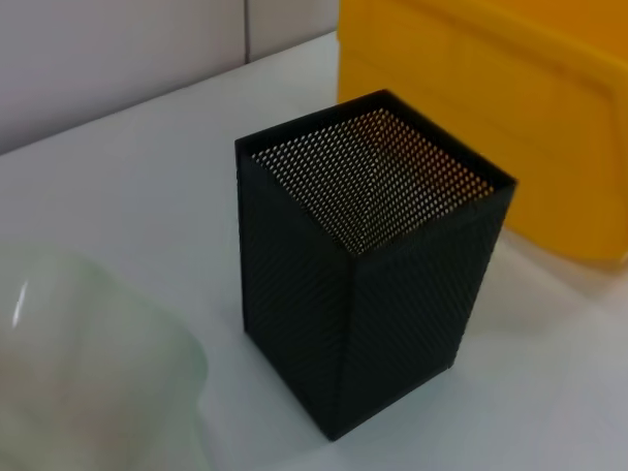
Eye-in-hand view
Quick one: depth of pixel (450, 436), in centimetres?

26.7 centimetres

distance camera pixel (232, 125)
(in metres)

0.425 metres

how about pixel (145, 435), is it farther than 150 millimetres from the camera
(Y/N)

Y

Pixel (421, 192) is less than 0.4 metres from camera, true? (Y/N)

Y

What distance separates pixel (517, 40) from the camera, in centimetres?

29.2 centimetres

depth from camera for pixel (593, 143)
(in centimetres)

28.9 centimetres

